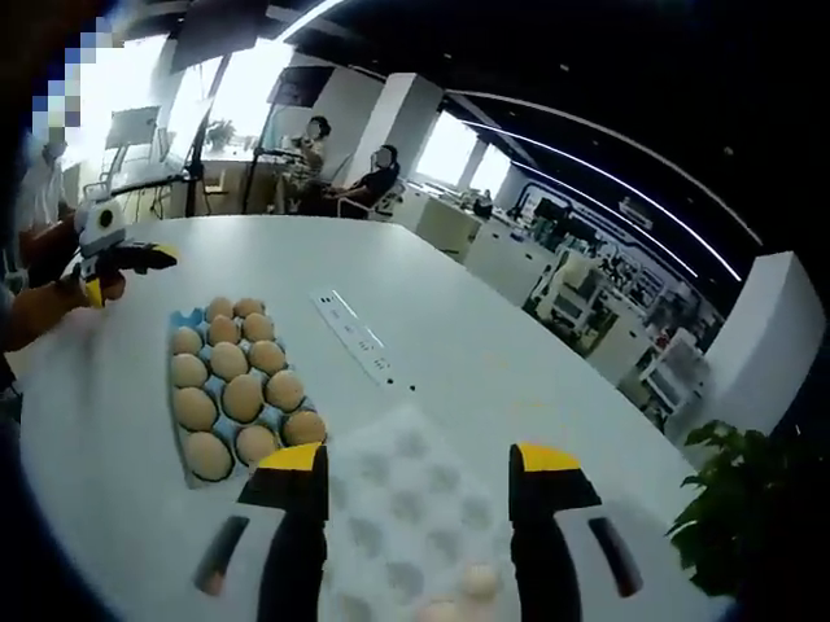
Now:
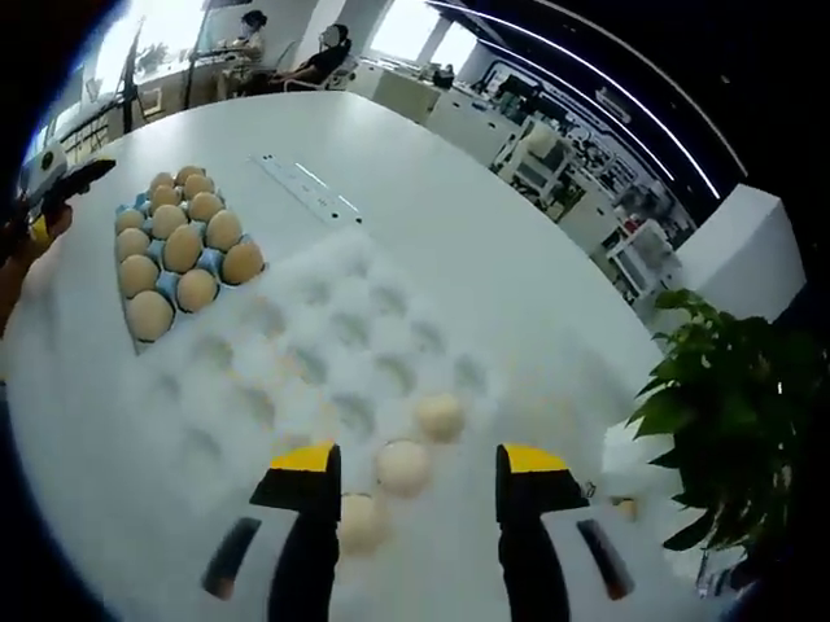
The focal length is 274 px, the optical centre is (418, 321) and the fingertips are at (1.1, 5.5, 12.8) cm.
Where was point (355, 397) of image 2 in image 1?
[407, 566]
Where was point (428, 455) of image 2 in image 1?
[467, 612]
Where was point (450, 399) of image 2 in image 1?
[491, 567]
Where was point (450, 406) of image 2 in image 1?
[490, 573]
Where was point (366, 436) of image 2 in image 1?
[413, 596]
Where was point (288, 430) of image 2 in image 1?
[341, 589]
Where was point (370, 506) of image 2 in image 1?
out of view
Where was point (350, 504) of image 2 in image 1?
out of view
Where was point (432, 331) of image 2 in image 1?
[479, 508]
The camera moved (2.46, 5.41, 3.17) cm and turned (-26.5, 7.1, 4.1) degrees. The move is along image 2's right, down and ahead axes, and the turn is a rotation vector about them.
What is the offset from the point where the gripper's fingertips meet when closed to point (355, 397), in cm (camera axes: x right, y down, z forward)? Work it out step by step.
In image 1: (407, 566)
Lens distortion: too large to triangulate
Depth ≈ 19.6 cm
Right of the camera ≈ -4.7 cm
Down from the camera ≈ 5.7 cm
Offset = (right, down, depth) − fingertips = (-4.7, 5.7, 19.6) − (1.1, 5.5, 12.8) = (-5.8, 0.2, 6.8) cm
Between the fingers? no
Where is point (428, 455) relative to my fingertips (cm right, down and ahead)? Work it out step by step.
In image 1: (467, 612)
Lens distortion: too large to triangulate
Depth ≈ 18.4 cm
Right of the camera ≈ 0.7 cm
Down from the camera ≈ 9.8 cm
Offset = (right, down, depth) − fingertips = (0.7, 9.8, 18.4) − (1.1, 5.5, 12.8) = (-0.4, 4.3, 5.6) cm
Between the fingers? no
